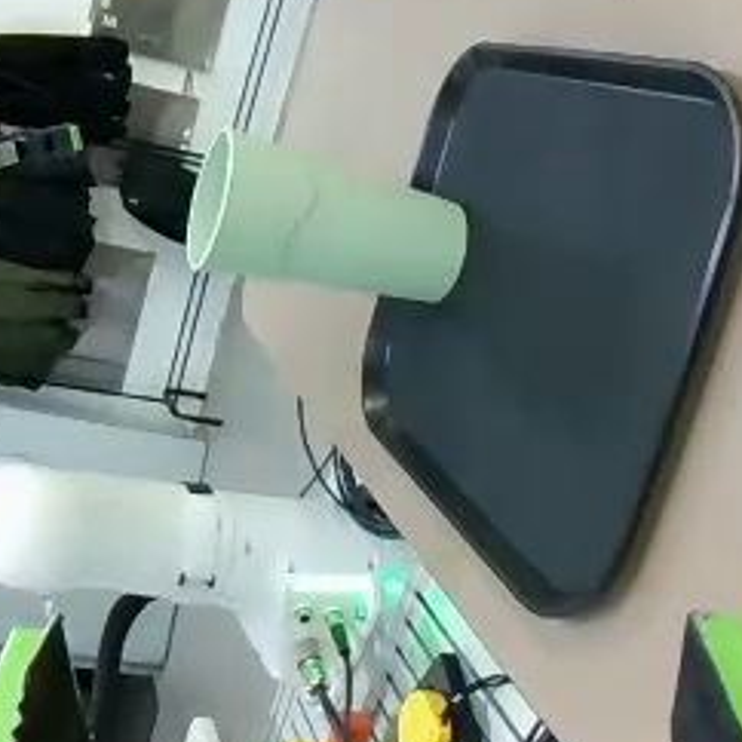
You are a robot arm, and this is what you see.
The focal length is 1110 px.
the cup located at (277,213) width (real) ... 6.8 cm
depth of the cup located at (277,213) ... 62.2 cm
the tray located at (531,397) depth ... 57.6 cm
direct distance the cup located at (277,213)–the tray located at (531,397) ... 17.5 cm
